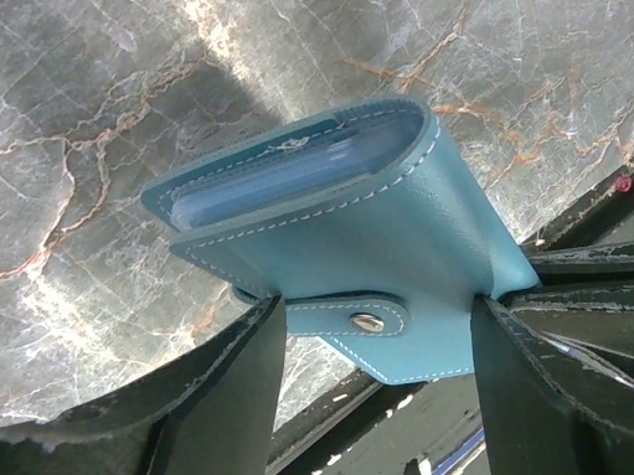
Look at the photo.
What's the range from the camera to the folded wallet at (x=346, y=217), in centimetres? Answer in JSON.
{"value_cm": 11.0}
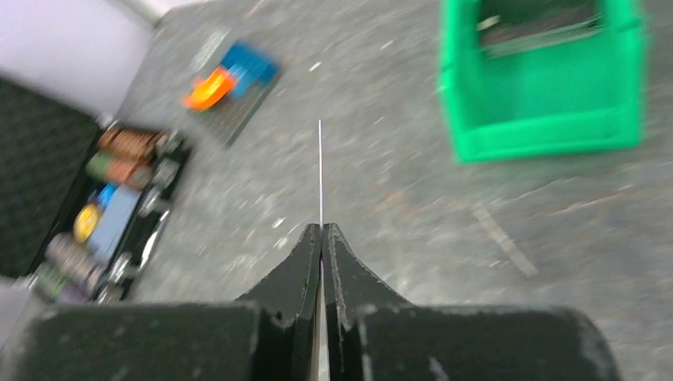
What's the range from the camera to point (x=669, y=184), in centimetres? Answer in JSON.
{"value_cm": 27.2}
